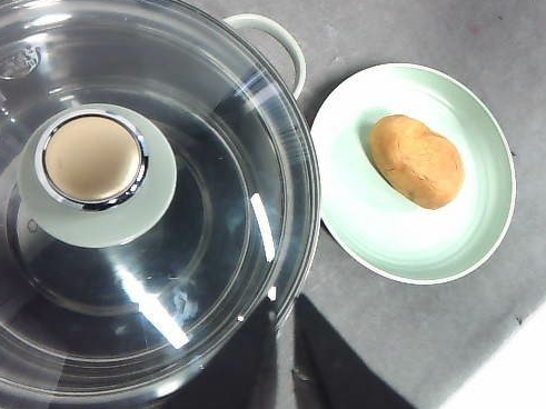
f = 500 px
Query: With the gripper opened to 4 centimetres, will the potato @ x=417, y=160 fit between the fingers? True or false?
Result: False
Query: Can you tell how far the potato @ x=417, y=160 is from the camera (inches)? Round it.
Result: 17 inches
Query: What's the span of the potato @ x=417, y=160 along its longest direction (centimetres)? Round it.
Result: 9 centimetres
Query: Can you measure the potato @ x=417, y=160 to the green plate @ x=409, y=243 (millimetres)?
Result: 83 millimetres
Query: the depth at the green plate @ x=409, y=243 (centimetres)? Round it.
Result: 47 centimetres
